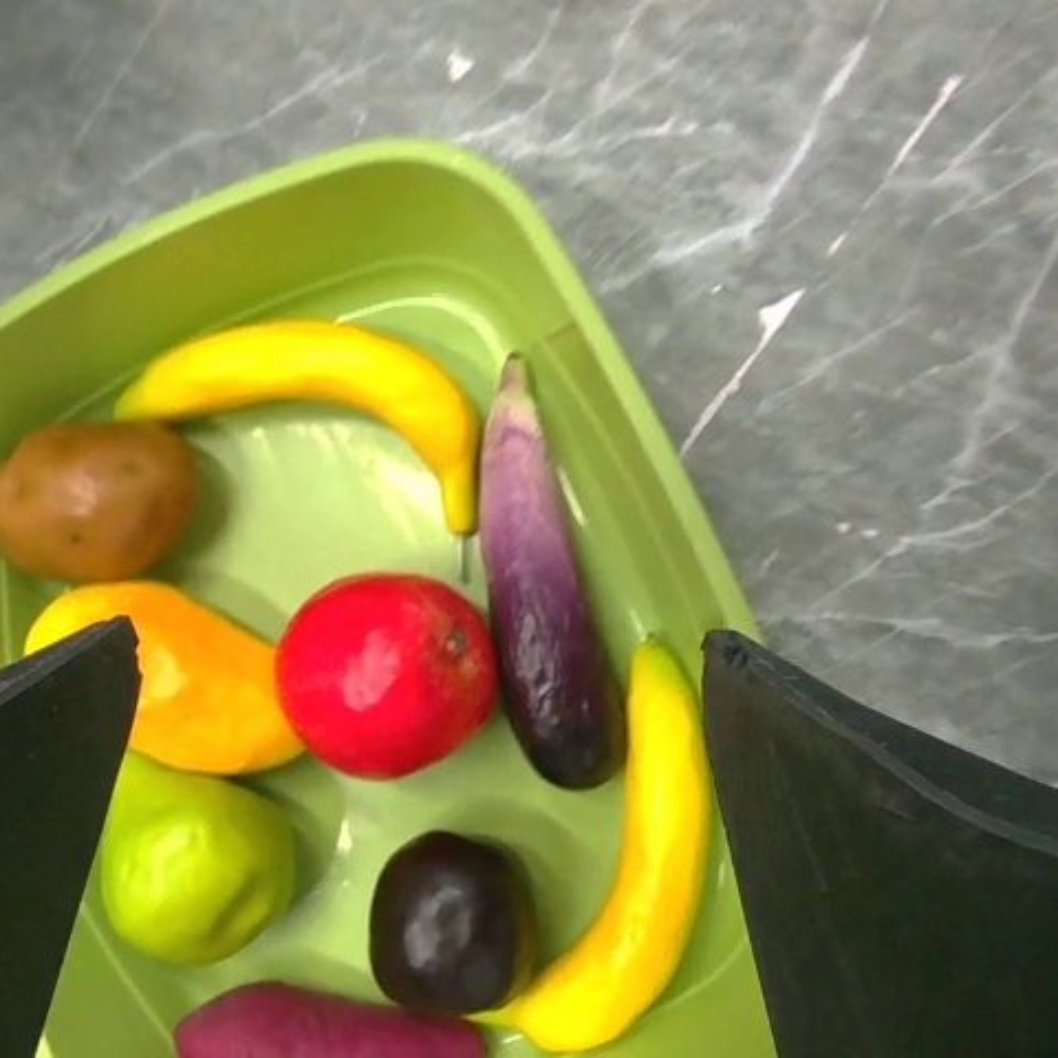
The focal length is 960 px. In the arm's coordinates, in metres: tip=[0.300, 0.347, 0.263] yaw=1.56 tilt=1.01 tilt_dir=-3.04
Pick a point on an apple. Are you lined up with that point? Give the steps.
Apple: at (386, 673)
Where the gripper would land if lowered vertically: (529, 648)
Error right in the picture ≈ -0.045 m
Error up in the picture ≈ -0.008 m
Picture right, in the arm's axes = (cos(yaw), sin(yaw)) = (cos(1.56), sin(1.56)) = (0.011, 1.000)
Picture up, in the arm's axes = (-sin(yaw), cos(yaw)) = (-1.000, 0.011)
Move = error right × picture right + error up × picture up = -0.045 × (0.011, 1.000) + (-0.008) × (-1.000, 0.011) = (0.008, -0.045) m
New position = tip + move = (0.300, 0.347) + (0.008, -0.045) = (0.308, 0.302) m
Length of the move = √(0.008² + (-0.045)²) = 0.046 m
Lined up (within 0.02 m)? 0.046 ≥ 0.02, so no
